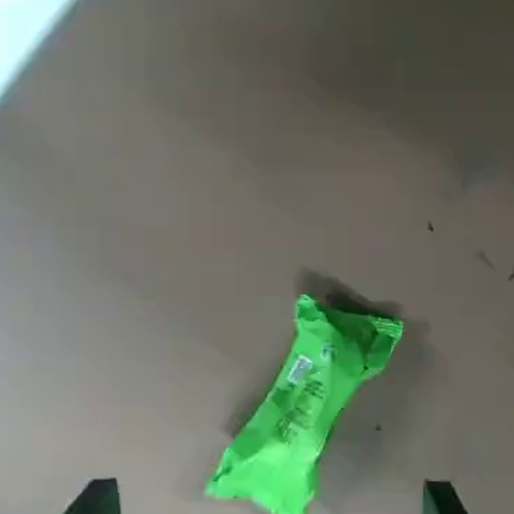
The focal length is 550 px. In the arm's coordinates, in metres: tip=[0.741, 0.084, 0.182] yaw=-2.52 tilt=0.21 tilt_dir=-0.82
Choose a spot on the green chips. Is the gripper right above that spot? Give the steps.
Green chips: at (303, 408)
Going straight down, the gripper lands at: (296, 426)
Offset right in the image ~ 0.004 m
Offset up in the image ~ 0.009 m
Image right, in the arm's axes = (cos(yaw), sin(yaw)) = (cos(-2.52), sin(-2.52)) = (-0.813, -0.582)
Image up, in the arm's axes = (-sin(yaw), cos(yaw)) = (0.582, -0.813)
Move = offset right * image right + offset up * image up = 0.004 * (-0.813, -0.582) + 0.009 * (0.582, -0.813) = (0.002, -0.010) m
Goal = tip + move = (0.741, 0.084) + (0.002, -0.010) = (0.743, 0.074) m
Distance to move = sqrt(0.002**2 + (-0.010)**2) = 0.010 m
Lined up (within 0.02 m)? 0.010 < 0.02, so yes
